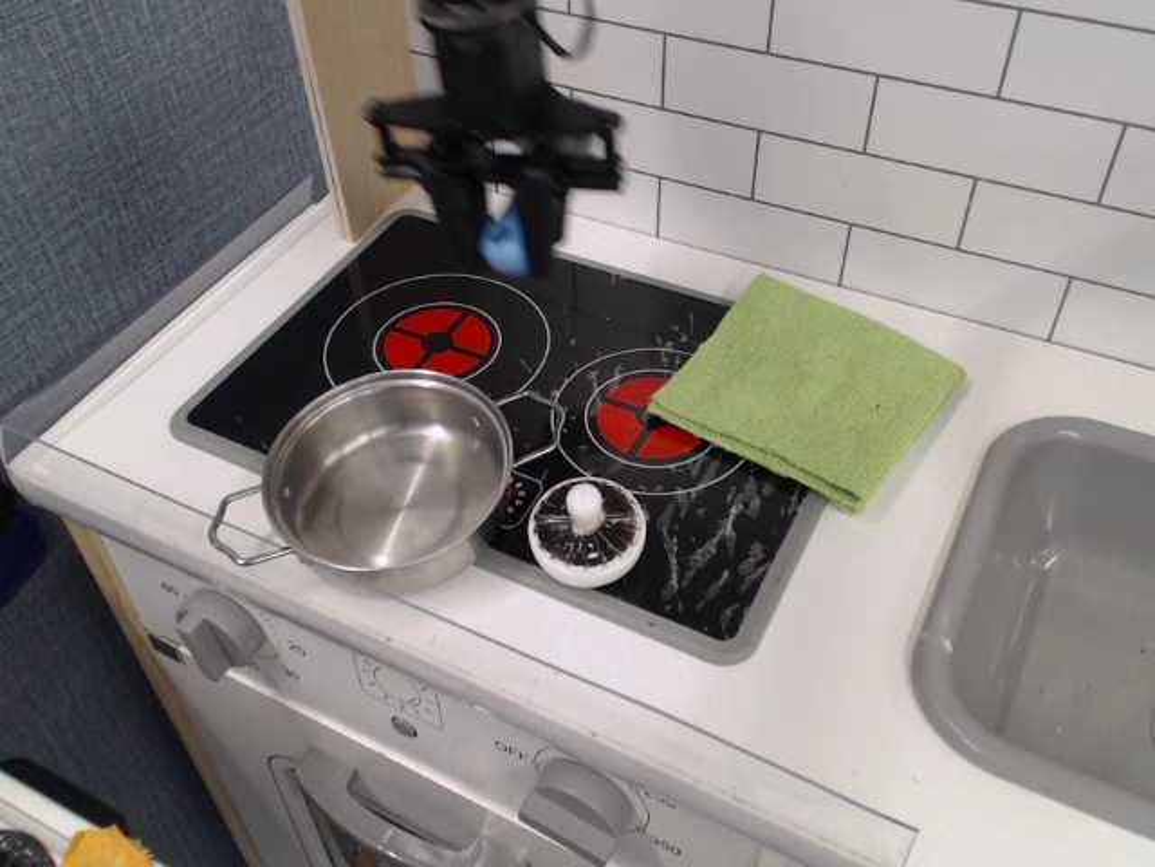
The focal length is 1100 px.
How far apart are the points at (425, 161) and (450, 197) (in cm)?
1.7
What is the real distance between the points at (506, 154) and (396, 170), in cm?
4.7
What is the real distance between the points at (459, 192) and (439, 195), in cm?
0.8
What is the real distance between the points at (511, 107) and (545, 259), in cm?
6.7
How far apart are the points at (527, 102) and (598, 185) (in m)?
0.042
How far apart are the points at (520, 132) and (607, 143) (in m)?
0.033
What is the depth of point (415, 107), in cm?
43.7
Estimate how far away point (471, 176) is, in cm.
44.3
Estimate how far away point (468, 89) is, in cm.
40.8
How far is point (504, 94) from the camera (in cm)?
40.6
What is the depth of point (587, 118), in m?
0.420
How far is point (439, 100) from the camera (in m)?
0.440
